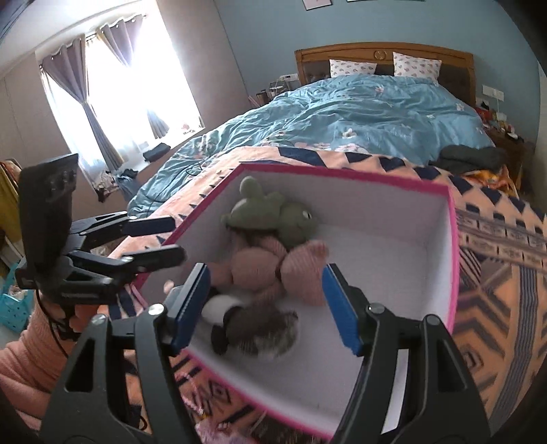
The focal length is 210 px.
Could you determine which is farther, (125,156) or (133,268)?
(125,156)

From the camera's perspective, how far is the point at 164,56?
67.18 inches

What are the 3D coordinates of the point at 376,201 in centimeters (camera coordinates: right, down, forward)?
(13.3, -1.5, 22.7)

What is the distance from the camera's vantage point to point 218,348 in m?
0.196

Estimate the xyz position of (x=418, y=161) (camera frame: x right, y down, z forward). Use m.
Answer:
(0.518, -0.179, 0.552)

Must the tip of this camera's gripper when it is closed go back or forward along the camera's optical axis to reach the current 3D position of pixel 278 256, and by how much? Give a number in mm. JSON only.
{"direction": "forward", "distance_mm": 119}

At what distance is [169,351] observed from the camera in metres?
0.062

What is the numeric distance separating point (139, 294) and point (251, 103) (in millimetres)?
2954

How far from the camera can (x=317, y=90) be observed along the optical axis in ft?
4.536

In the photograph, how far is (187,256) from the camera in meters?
0.266

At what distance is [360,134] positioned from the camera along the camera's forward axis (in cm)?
67.0

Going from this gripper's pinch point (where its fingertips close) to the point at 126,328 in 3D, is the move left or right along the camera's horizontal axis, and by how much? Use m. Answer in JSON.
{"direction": "left", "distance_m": 0.058}

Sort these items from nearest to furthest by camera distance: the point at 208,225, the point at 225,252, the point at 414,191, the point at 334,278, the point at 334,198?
the point at 334,278
the point at 414,191
the point at 334,198
the point at 208,225
the point at 225,252

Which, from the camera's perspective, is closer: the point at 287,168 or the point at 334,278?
the point at 334,278

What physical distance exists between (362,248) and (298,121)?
76.3 centimetres

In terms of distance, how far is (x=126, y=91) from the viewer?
164.2cm

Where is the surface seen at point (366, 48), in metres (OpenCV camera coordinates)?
(0.898, -1.465, 1.258)

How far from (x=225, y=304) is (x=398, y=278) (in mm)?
207

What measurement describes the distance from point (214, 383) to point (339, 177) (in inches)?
11.57

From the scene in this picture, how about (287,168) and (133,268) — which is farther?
(287,168)

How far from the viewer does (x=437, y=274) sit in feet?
0.475

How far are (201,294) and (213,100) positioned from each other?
272.0 cm

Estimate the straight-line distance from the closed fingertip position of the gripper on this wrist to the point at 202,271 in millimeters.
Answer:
42

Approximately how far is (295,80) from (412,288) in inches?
95.18

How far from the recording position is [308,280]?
19.8cm

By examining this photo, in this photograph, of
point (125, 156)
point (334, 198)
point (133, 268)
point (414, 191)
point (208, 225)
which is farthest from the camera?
point (125, 156)

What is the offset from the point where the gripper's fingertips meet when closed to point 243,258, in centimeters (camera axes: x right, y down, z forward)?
(-2.6, 1.6, 11.8)
